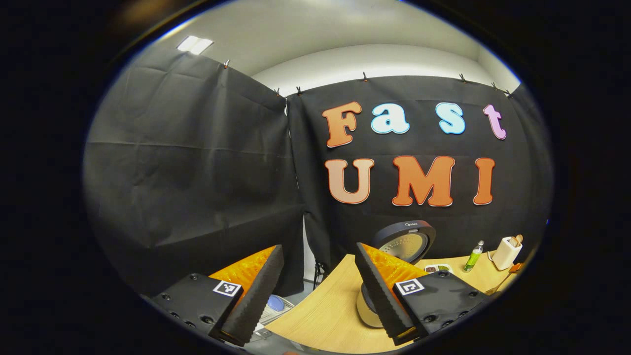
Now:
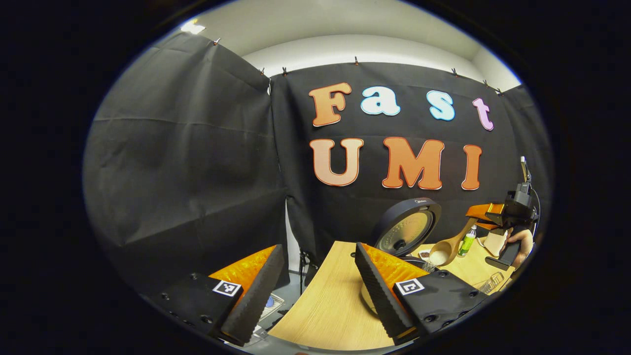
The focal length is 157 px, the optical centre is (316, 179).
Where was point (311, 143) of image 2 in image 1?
[326, 163]
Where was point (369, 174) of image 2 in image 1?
[380, 192]
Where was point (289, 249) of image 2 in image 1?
[305, 260]
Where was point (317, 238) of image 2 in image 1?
[332, 251]
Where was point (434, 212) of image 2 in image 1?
[427, 234]
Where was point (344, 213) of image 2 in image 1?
[357, 228]
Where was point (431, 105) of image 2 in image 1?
[440, 119]
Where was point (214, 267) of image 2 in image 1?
hidden
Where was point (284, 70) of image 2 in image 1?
[298, 89]
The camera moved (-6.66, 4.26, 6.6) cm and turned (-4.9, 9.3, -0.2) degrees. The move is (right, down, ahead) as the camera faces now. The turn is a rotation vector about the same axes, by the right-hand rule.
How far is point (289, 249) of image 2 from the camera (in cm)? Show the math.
In image 1: (305, 260)
Lens distortion: too large to triangulate
Estimated depth ≈ 113.1 cm
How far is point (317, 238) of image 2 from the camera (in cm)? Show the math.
In image 1: (332, 251)
Lens distortion: too large to triangulate
Estimated depth ≈ 112.4 cm
